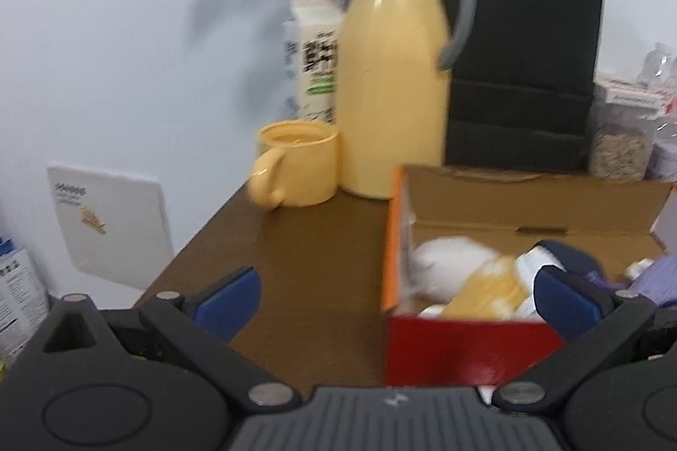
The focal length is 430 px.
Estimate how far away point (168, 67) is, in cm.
76.0
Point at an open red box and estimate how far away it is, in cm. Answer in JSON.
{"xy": [458, 349], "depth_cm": 22.7}
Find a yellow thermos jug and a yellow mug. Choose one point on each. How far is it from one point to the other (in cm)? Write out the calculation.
Yellow thermos jug: at (395, 90), depth ~ 47.2 cm
Yellow mug: at (297, 162), depth ~ 46.3 cm
Offset in the image plane ~ 13.3 cm
Depth offset = 47.2 - 46.3 = 0.9 cm
Total distance = sqrt(offset in the image plane**2 + depth offset**2) = sqrt(13.3**2 + 0.9**2) = 13.3 cm
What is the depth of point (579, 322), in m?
0.107
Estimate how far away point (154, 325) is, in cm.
7.6
